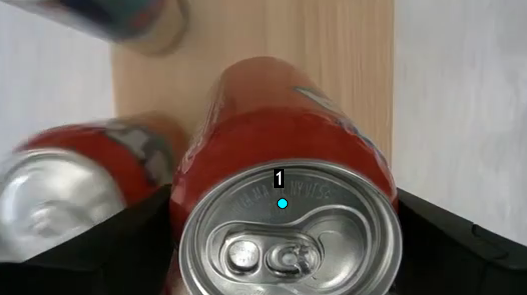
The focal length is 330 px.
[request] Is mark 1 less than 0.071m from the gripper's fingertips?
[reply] yep
